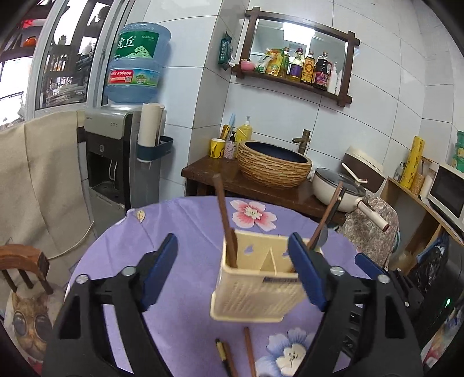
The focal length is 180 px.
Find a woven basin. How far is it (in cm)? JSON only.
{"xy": [273, 168], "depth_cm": 72.8}
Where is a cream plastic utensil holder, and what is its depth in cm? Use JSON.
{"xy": [255, 290], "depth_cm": 19.2}
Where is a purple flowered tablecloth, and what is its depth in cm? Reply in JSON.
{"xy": [185, 226], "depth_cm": 44.0}
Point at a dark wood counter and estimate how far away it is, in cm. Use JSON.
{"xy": [261, 191], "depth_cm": 74.8}
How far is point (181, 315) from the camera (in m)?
0.234
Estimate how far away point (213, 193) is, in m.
0.870
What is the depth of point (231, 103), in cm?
108.0
